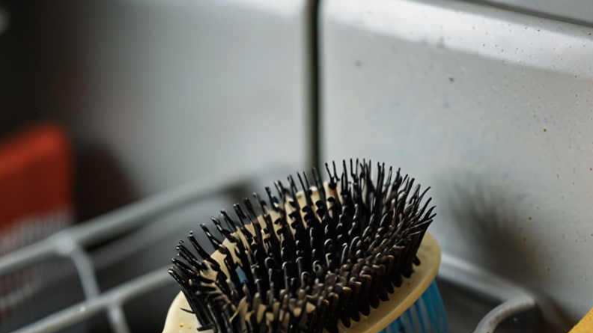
the brush head located at (305,259) distance to camera	46.5 cm
true width of the brush head located at (305,259)	6.1 cm
